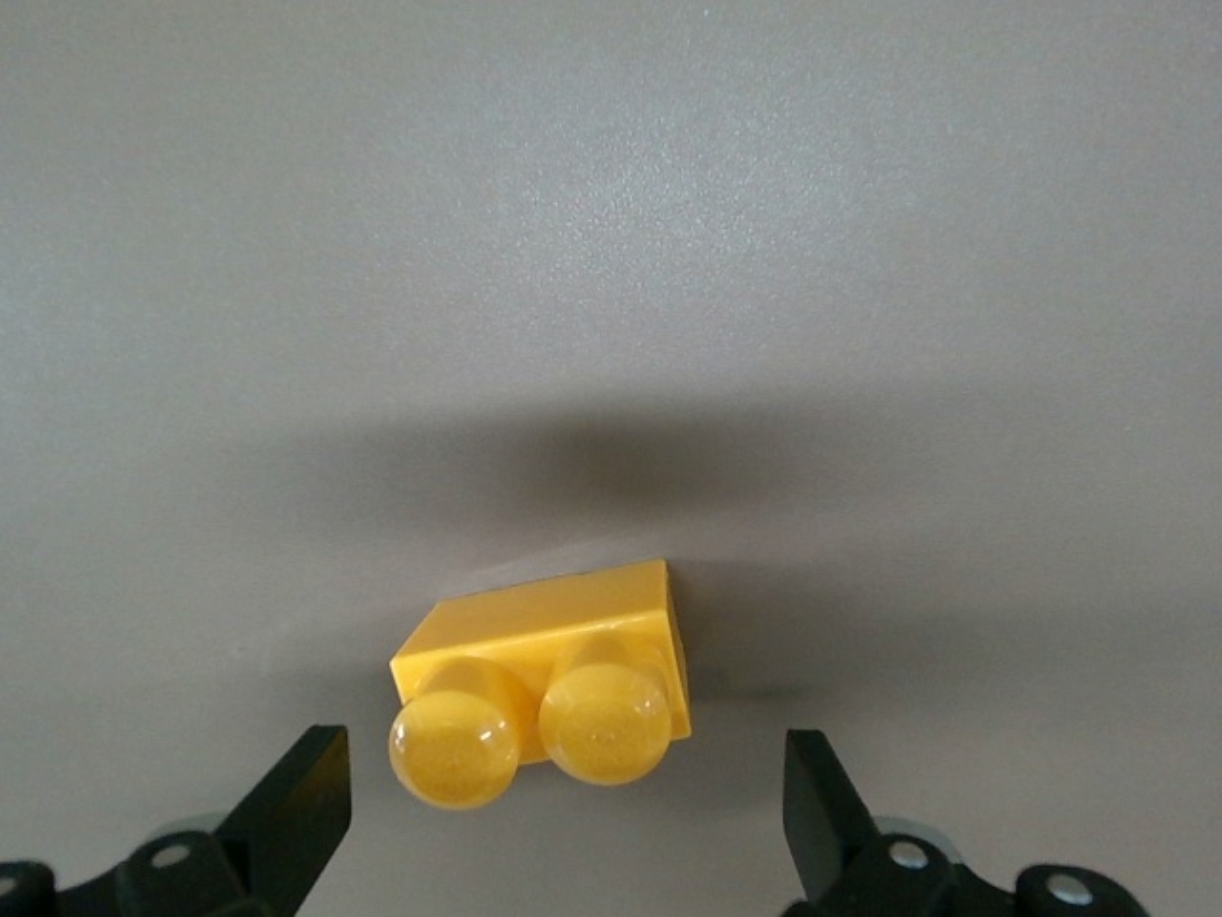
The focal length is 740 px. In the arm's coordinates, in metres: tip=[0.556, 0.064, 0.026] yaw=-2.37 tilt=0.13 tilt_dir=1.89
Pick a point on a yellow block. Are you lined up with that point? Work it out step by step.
Yellow block: at (545, 660)
Going straight down, the gripper lands at: (570, 746)
Offset right in the picture ≈ -0.006 m
Offset up in the picture ≈ 0.017 m
Picture right, in the arm's axes = (cos(yaw), sin(yaw)) = (cos(-2.37), sin(-2.37)) = (-0.717, -0.697)
Picture up, in the arm's axes = (-sin(yaw), cos(yaw)) = (0.697, -0.717)
Move = offset right × picture right + offset up × picture up = -0.006 × (-0.717, -0.697) + 0.017 × (0.697, -0.717) = (0.016, -0.008) m
Target = tip + move = (0.556, 0.064) + (0.016, -0.008) = (0.572, 0.056) m
Length of the move = √(0.016² + (-0.008)²) = 0.018 m
Lined up (within 0.02 m)? 0.018 < 0.02, so yes
